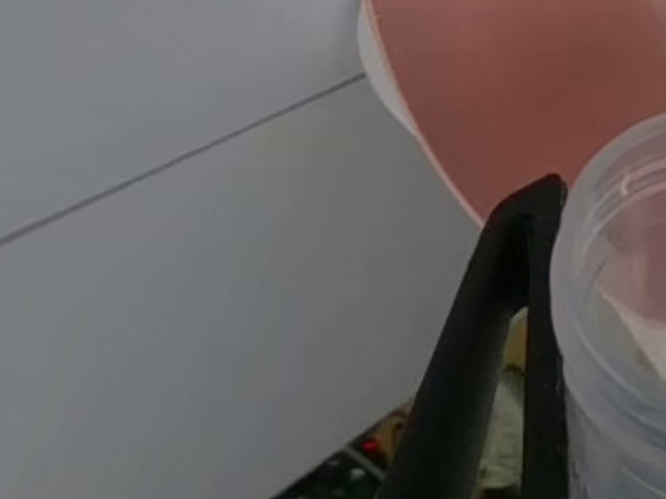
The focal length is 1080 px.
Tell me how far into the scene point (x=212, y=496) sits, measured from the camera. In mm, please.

722 millimetres

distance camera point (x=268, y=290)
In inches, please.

22.3 inches

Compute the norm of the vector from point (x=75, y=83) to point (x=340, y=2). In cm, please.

10.9 centimetres

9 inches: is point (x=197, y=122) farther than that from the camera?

yes

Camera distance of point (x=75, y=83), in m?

0.372 metres

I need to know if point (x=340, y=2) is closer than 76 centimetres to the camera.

yes

